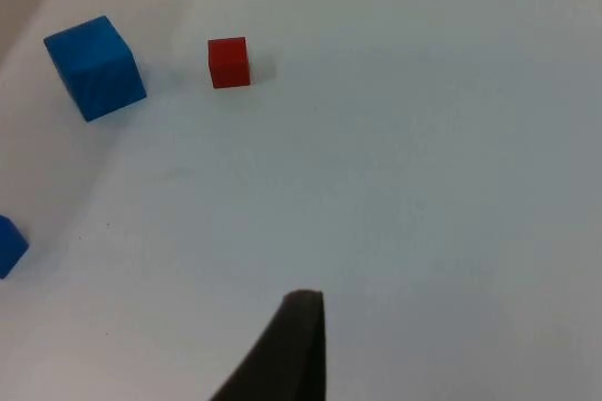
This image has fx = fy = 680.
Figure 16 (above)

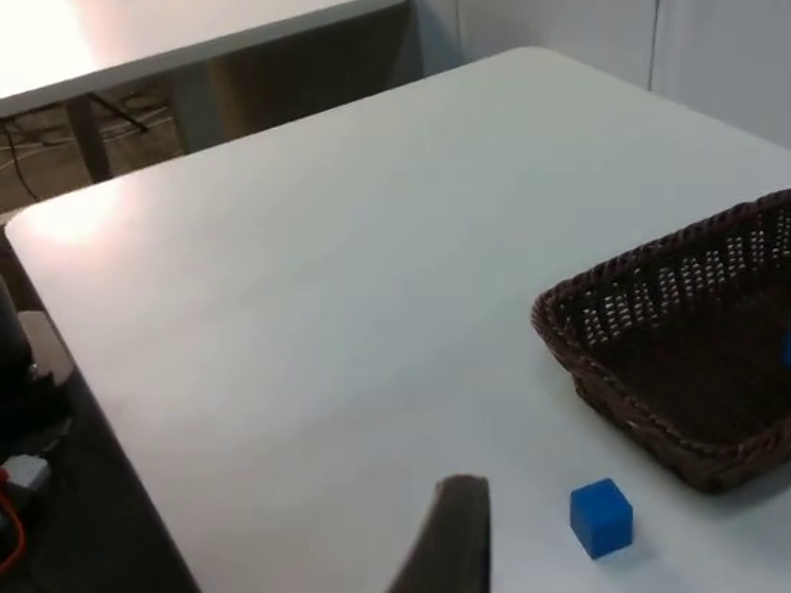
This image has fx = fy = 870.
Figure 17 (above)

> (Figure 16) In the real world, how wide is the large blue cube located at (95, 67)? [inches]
The large blue cube located at (95, 67) has a width of 2.0 inches.
